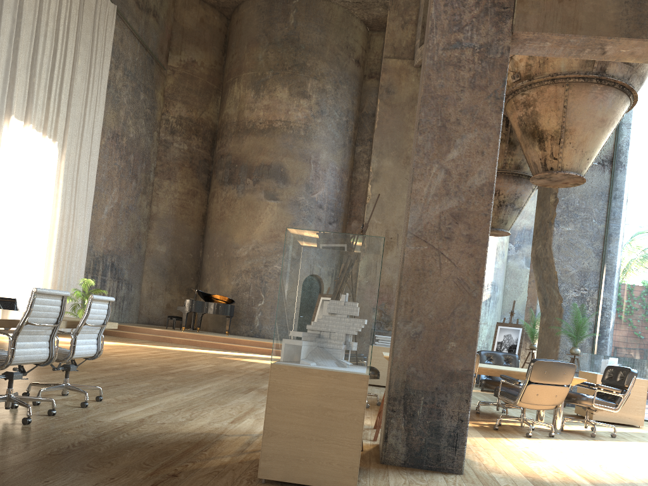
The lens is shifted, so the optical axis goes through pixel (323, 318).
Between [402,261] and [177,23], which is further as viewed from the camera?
[177,23]

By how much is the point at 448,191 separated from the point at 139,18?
51.7 ft

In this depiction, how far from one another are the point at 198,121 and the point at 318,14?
5318 millimetres

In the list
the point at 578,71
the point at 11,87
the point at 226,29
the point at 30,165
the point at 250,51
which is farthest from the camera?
the point at 226,29

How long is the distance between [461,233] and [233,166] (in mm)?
15474

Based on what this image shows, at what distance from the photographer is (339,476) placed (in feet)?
10.8

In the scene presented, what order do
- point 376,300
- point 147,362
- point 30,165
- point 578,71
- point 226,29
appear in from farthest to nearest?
point 376,300 → point 226,29 → point 30,165 → point 147,362 → point 578,71

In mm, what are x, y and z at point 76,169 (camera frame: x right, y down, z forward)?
(-6051, -3622, 13583)

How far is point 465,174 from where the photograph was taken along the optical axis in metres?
4.16

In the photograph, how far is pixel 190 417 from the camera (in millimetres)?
5139

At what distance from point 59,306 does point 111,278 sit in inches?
497

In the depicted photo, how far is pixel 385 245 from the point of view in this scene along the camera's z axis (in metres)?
11.1

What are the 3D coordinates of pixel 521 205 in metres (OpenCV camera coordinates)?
(4.61, -2.64, 13.02)

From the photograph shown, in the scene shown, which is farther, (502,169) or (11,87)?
(502,169)

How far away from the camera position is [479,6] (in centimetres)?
418

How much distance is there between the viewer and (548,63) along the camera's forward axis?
796 cm

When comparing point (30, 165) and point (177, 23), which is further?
point (177, 23)

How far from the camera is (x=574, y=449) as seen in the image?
18.9ft

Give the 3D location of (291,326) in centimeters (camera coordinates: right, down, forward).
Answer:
(-261, 69, 4448)

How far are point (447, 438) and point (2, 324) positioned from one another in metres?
3.40

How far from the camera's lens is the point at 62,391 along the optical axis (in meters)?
5.50

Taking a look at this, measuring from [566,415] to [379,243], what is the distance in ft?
134

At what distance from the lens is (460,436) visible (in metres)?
4.12
